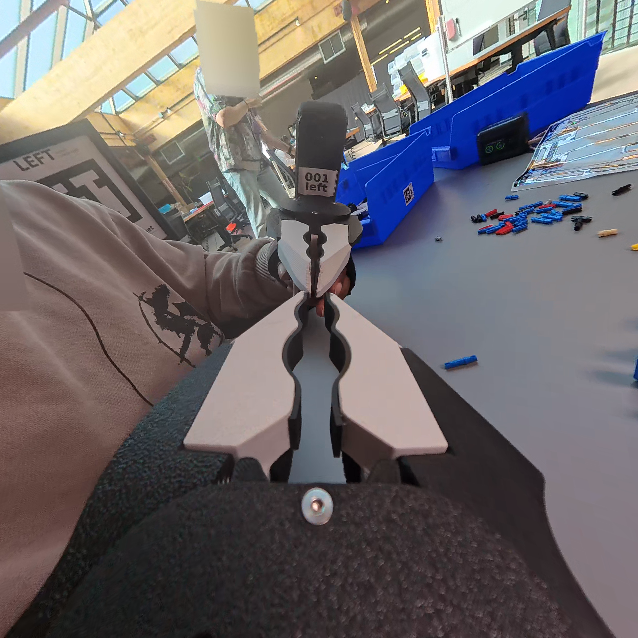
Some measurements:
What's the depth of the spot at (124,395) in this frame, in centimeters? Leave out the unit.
22.6
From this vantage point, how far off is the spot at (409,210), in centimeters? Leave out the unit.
52.1
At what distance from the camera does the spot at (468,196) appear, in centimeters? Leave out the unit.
45.3
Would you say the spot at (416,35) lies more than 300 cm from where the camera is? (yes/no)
yes
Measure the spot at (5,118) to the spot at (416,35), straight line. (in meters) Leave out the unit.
6.992
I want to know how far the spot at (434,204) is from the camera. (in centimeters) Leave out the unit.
49.4
